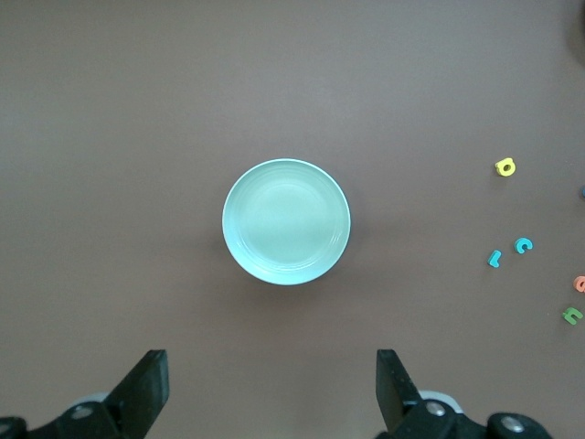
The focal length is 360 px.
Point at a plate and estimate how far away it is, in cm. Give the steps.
Position in the image: (285, 221)
Endpoints: (241, 177), (331, 267)
Size in the image = √((331 - 241)² + (267 - 177)²) = 127 px
Actual size ≈ 19.7 cm
Distance from the camera = focal length · actual size / size in the image = 360 · 19.7 / 127 = 55.8 cm
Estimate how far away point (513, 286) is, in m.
0.581
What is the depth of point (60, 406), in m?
0.640
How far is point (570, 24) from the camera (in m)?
0.512
